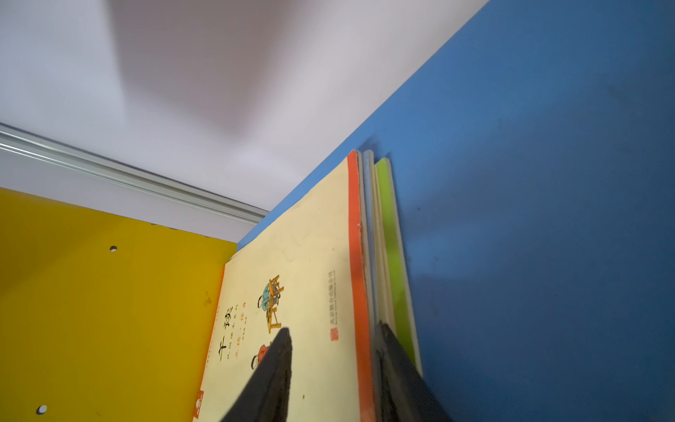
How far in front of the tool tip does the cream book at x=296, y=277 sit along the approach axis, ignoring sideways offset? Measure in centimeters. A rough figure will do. Roughly 6cm.
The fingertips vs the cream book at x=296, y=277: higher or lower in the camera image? Lower.
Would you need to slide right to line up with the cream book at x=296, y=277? No.
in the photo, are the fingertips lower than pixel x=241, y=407 No.
